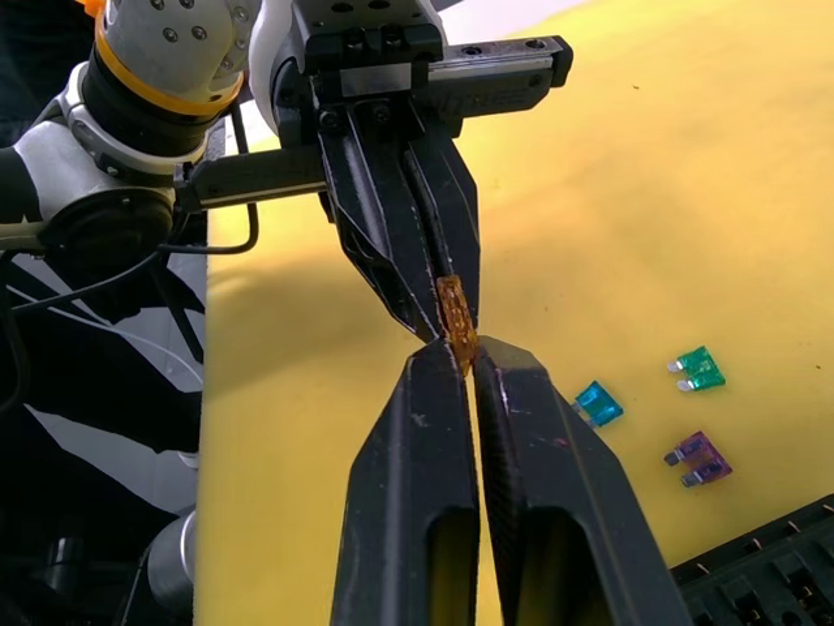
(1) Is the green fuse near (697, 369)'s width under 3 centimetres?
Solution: yes
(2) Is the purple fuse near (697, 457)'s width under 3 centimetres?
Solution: yes
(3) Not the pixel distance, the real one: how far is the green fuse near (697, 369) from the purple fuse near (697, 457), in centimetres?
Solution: 4.0 centimetres
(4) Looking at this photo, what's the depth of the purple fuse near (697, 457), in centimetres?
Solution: 19.9 centimetres
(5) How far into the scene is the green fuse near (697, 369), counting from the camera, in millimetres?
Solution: 221 millimetres
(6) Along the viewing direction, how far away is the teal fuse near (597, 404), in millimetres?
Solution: 220 millimetres
